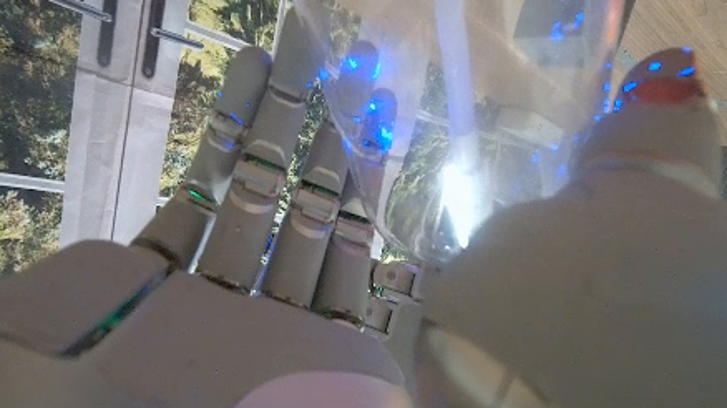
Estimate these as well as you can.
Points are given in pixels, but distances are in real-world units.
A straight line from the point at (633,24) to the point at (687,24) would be 3.6 cm long.
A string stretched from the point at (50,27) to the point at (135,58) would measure 8.2 cm.
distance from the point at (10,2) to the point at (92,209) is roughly 20.9 cm
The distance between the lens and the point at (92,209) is 40.2 cm.
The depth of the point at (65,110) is 36.5 cm.
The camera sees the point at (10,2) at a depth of 31.8 cm.
